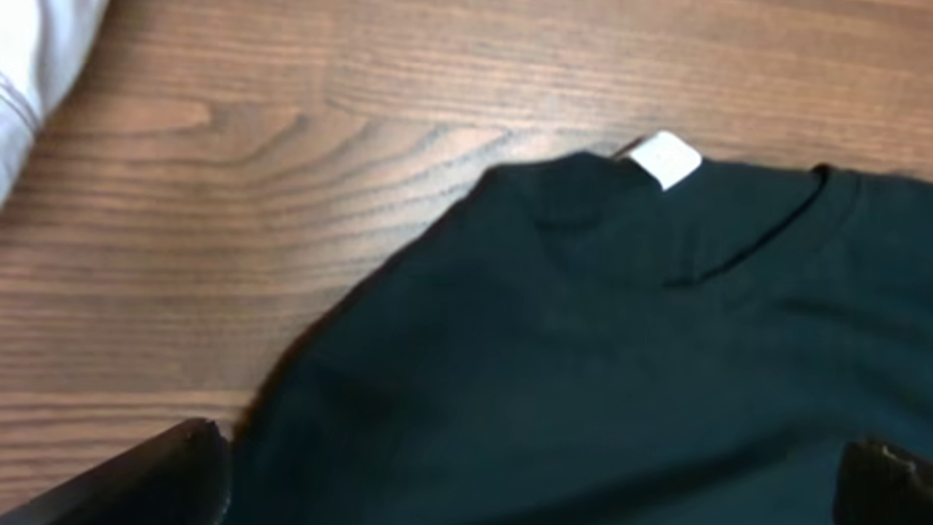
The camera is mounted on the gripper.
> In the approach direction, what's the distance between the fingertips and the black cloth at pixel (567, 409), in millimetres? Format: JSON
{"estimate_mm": 169}
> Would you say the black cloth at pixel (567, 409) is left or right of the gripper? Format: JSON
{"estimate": "right"}
